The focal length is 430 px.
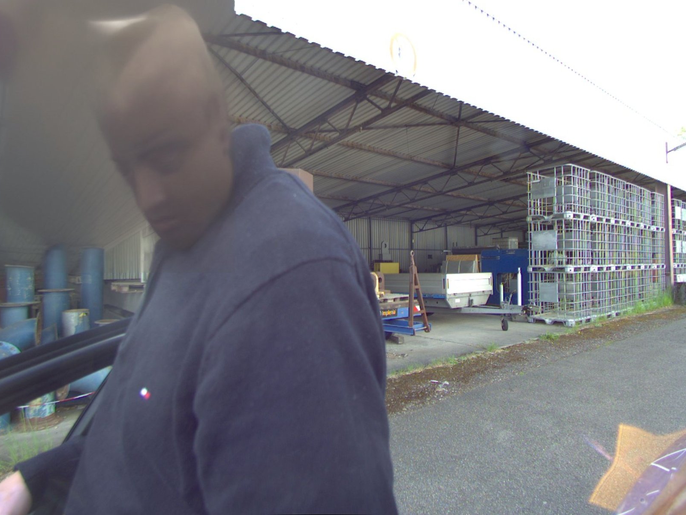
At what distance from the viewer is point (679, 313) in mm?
11496

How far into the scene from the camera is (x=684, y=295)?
540 inches

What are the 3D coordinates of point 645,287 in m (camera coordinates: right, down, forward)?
(9.82, 0.88, 13.32)

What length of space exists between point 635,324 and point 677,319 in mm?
1750

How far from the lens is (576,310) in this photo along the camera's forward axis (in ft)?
35.2

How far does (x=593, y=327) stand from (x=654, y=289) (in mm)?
7479

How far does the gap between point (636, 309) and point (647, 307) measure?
0.74 metres

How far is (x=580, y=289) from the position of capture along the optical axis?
11.3 m

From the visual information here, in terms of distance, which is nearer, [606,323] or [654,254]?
[606,323]

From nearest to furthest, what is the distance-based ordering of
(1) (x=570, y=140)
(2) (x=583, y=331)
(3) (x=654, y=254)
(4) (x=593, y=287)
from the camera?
(2) (x=583, y=331) < (1) (x=570, y=140) < (4) (x=593, y=287) < (3) (x=654, y=254)

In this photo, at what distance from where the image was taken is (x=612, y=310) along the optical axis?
10.5 m

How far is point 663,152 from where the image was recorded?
13588mm

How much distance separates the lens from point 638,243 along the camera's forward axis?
13461 millimetres

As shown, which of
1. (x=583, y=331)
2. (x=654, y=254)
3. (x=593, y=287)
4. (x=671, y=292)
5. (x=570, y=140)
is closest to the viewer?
(x=583, y=331)

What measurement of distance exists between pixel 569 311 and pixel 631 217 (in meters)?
5.54

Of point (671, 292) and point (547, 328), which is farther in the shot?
point (671, 292)

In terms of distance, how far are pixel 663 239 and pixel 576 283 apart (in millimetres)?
6003

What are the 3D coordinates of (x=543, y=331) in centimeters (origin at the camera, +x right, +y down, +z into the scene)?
(425, 140, 849)

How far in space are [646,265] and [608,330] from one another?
5.95 metres

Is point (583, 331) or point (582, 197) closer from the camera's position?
point (583, 331)

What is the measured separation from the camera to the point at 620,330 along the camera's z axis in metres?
8.87

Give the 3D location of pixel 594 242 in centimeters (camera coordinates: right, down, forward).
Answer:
(688, -39, 1109)

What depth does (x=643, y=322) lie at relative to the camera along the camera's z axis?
9879 mm
